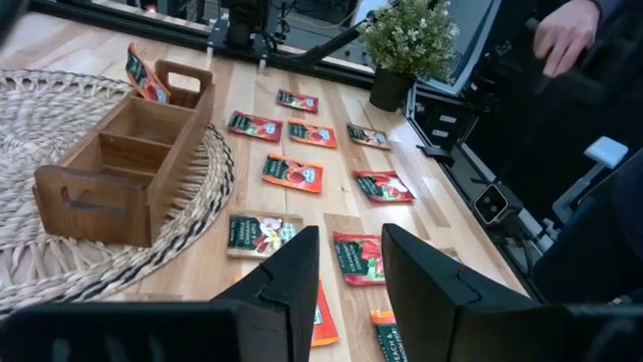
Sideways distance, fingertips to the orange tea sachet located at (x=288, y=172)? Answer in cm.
Lining my fingers up with the orange tea sachet located at (x=288, y=172) takes a sideways move of 5.5 cm to the left.
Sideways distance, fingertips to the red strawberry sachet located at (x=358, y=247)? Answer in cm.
Lining my fingers up with the red strawberry sachet located at (x=358, y=247) takes a sideways move of 2.6 cm to the right.
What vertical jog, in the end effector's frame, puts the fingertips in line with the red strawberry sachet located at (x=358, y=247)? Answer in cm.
In the end effector frame, the vertical misalignment between the approach axis and the red strawberry sachet located at (x=358, y=247) is 12.5 cm down.
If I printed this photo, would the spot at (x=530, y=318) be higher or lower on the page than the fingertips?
The spot at (x=530, y=318) is lower in the photo.
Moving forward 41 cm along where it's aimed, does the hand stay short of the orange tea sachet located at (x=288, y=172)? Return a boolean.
false
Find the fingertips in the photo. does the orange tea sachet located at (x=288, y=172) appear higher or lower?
The orange tea sachet located at (x=288, y=172) is higher in the photo.
